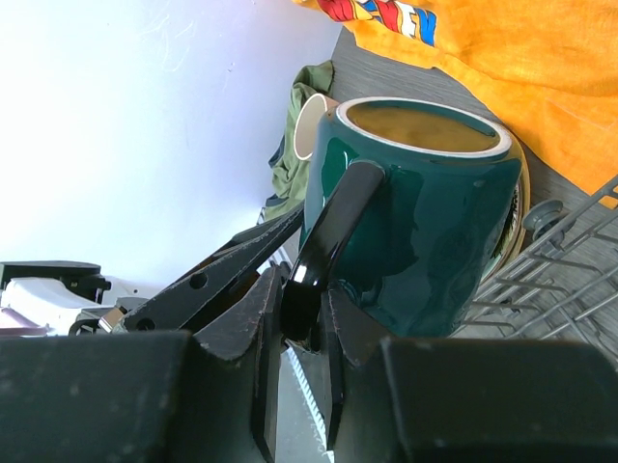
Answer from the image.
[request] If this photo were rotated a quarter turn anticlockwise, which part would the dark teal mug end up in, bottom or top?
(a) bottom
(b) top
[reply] (b)
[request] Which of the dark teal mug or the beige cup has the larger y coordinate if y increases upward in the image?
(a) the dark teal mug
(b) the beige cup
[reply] (b)
